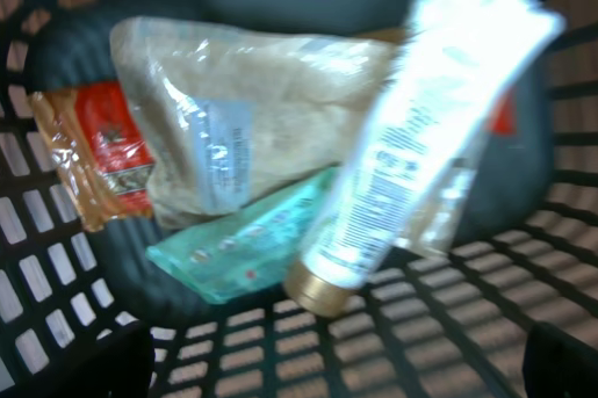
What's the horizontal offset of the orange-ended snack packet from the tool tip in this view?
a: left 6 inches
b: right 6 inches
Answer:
a
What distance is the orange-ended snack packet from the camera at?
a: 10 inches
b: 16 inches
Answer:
a
